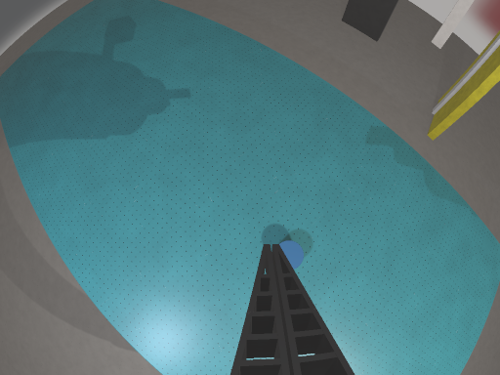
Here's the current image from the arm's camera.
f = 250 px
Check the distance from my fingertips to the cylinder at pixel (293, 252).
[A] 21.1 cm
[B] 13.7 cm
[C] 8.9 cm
A
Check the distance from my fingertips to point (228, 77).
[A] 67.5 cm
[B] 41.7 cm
B
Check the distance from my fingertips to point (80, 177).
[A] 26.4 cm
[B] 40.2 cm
B
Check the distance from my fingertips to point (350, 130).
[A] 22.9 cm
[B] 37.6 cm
B
